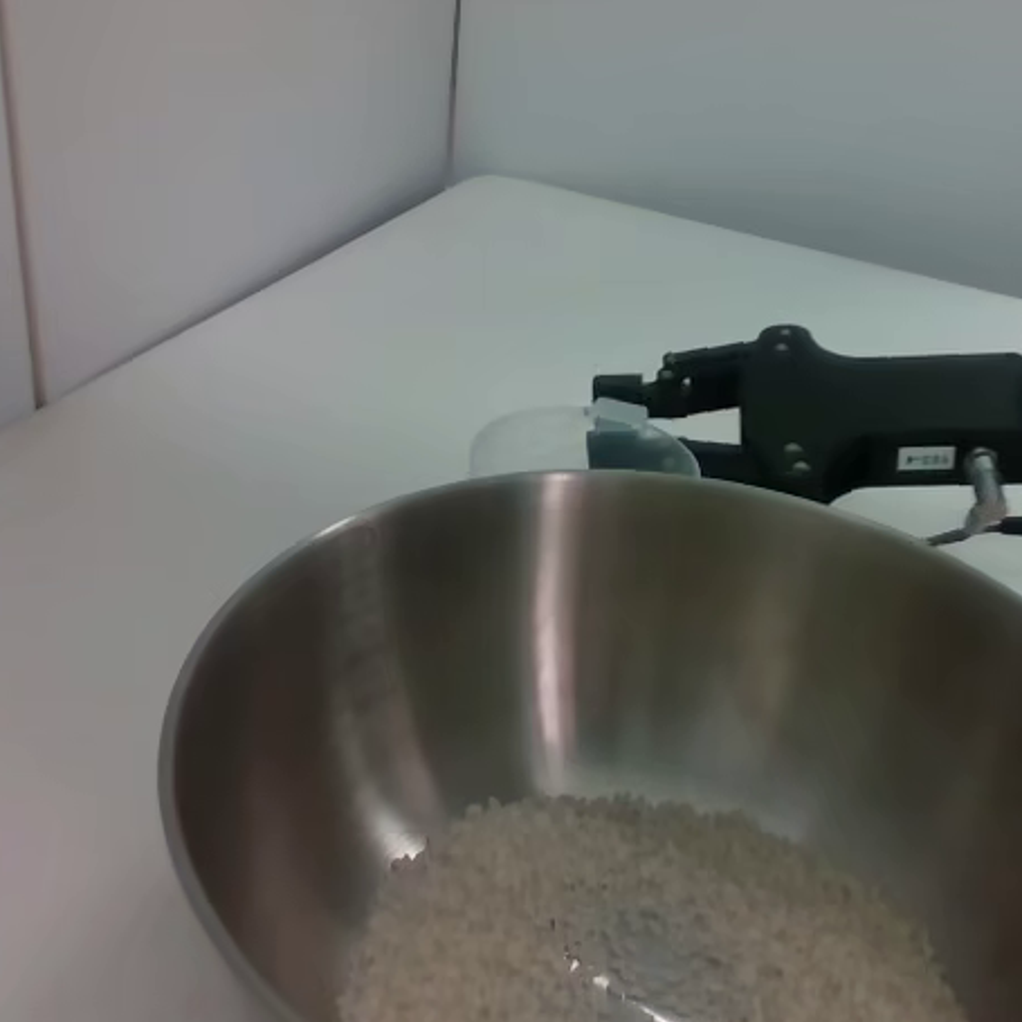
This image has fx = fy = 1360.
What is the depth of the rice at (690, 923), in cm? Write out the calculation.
Physical size ≈ 13.8 cm
Edges: (369, 923), (908, 923)
Apparent size = 908 - 369 = 539 px
Distance from the camera = focal length × physical size / apparent size = 1360 × 13.8 / 539 = 34.8 cm
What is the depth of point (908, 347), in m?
0.70
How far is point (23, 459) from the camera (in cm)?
52.0
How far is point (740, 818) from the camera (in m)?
0.39
